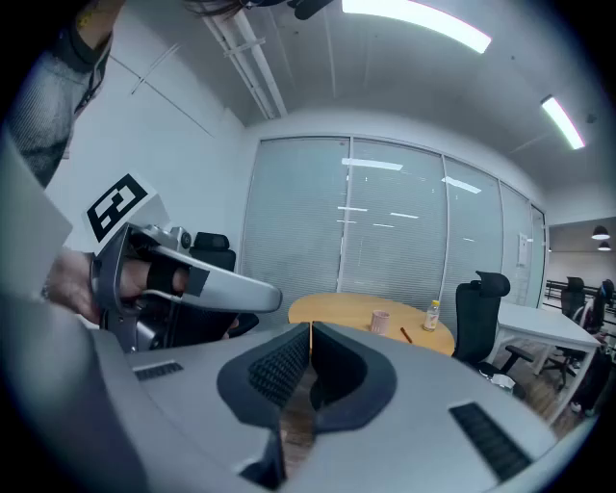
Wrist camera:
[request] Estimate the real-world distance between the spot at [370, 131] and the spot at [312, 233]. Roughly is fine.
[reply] 1.3 m
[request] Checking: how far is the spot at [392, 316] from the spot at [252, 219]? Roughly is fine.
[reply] 1.5 m
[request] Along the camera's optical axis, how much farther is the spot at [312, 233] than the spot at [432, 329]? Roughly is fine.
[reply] 0.8 m
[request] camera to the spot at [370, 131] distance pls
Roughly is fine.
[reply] 1.3 m
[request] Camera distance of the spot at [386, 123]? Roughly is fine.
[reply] 1.2 m
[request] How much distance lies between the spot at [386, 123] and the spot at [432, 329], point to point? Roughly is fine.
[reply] 2.0 m
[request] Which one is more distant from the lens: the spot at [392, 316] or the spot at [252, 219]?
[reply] The spot at [252, 219]
